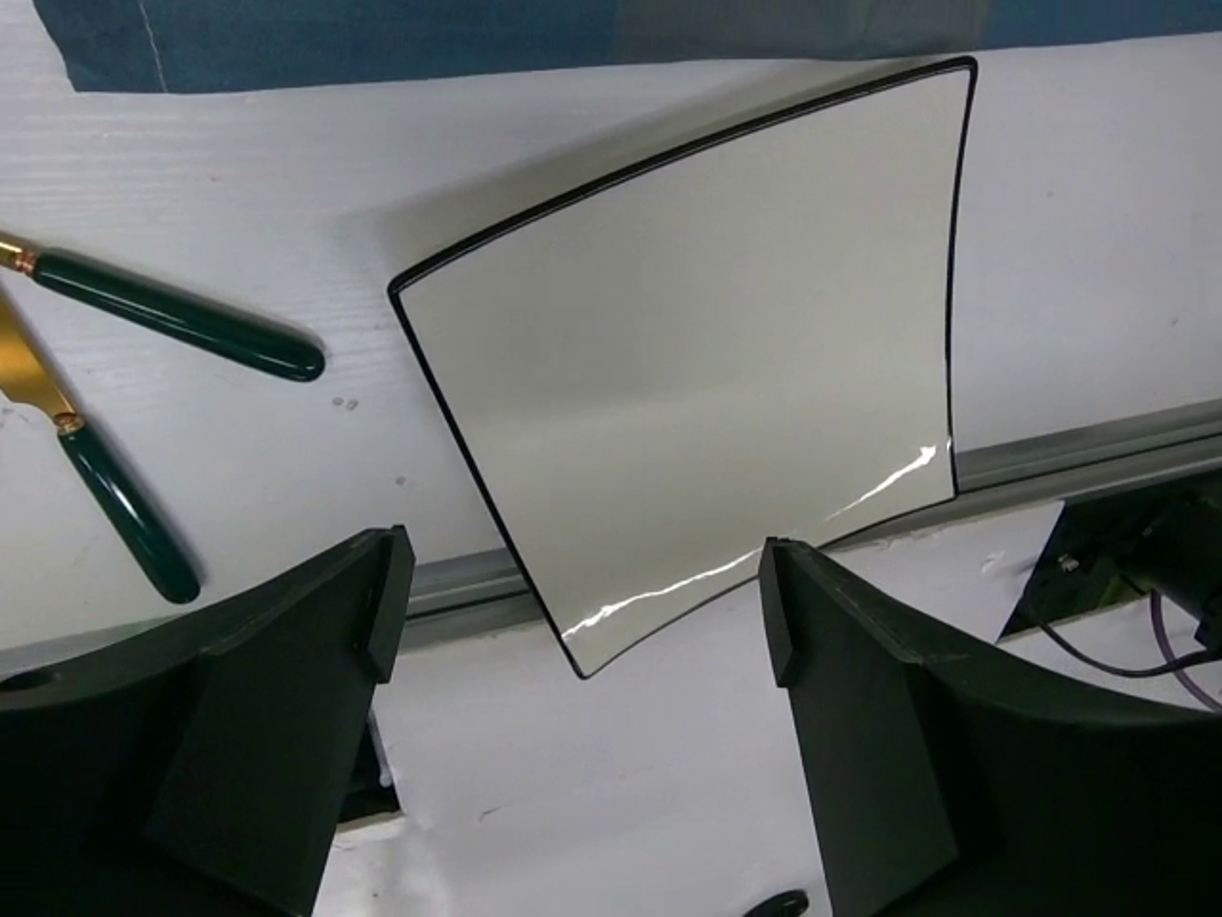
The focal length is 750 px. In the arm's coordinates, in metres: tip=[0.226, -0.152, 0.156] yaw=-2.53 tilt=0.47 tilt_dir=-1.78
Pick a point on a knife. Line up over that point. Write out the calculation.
Knife: pixel (27, 381)
Where the gripper would land: (461, 318)
Offset right in the image ≈ -0.133 m
Offset up in the image ≈ -0.009 m
Image right, in the arm's axes = (cos(yaw), sin(yaw)) = (cos(-2.53), sin(-2.53)) = (-0.819, -0.574)
Image up, in the arm's axes = (-sin(yaw), cos(yaw)) = (0.574, -0.819)
Move = offset right * image right + offset up * image up = -0.133 * (-0.819, -0.574) + (-0.009) * (0.574, -0.819) = (0.104, 0.084) m
New position = tip + move = (0.226, -0.152) + (0.104, 0.084) = (0.330, -0.068) m
Length of the move = sqrt(0.104^2 + 0.084^2) = 0.134 m
Already lined up (within 0.02 m)? 0.134 >= 0.02, so no
